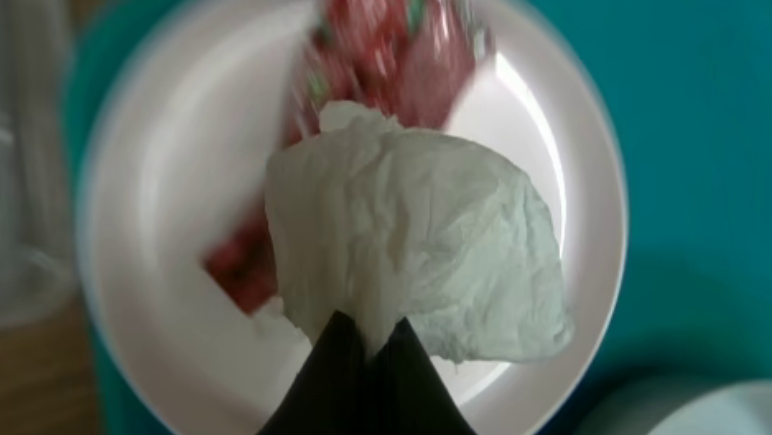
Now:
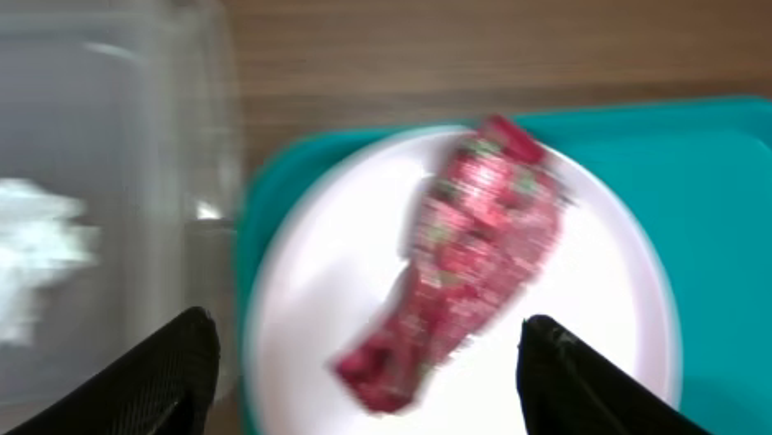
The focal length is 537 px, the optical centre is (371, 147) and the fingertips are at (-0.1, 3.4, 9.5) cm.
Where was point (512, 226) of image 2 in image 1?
[407, 70]
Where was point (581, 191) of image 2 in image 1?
[500, 24]
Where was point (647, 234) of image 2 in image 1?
[594, 80]
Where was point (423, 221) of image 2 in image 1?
[302, 78]
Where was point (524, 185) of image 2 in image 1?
[416, 12]
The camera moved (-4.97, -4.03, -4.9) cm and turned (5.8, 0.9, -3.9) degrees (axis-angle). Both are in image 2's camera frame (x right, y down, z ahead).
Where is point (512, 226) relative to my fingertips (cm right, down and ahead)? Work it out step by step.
In image 1: (407, 70)
Lens distortion: small
Corrected for the turn = (407, 70) rotated by (-5.8, -0.9, 3.9) degrees = (402, 127)
Shift in x = 402 - 512 = -110 px
Pixels from centre = 402 - 371 = 31 px
Depth = (focal length * move right - pixels from centre * move ahead) / shift = (537 * (-4.97) - 31 * (-4.9)) / (-110) = (-2668.89 - (-151.9)) / (-110) = -2516.99 / (-110) = 22.9 cm
Right of the camera = (x - centre x) * depth / focal length = (512 - 371) * 22.9 / 537 = 6.0 cm
Down from the camera = (y - centre y) * depth / focal length = (226 - 147) * 22.9 / 537 = 3.4 cm
Offset = (right, down, depth) - fingertips = (6.0, 3.4, 22.9) - (-0.1, 3.4, 9.5) = (6.1, 0.0, 13.4) cm
Between the fingers? no
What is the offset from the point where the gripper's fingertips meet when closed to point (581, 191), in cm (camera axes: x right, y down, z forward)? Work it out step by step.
In image 1: (500, 24)
Lens distortion: small
Corrected for the turn = (500, 24) rotated by (-5.8, -0.9, 3.9) degrees = (495, 89)
Shift in y = 89 - 191 = -102 px
Pixels from centre = 89 - 147 = -58 px
Depth = (focal length * move down - pixels from centre * move ahead) / shift = (537 * (-4.03) - (-58) * (-4.9)) / (-102) = (-2164.11 - 284.2) / (-102) = -2448.31 / (-102) = 24.0 cm
Right of the camera = (x - centre x) * depth / focal length = (581 - 371) * 24.0 / 537 = 9.4 cm
Down from the camera = (y - centre y) * depth / focal length = (191 - 147) * 24.0 / 537 = 2.0 cm
Offset = (right, down, depth) - fingertips = (9.4, 2.0, 24.0) - (-0.1, 3.4, 9.5) = (9.5, -1.4, 14.5) cm
Between the fingers? no
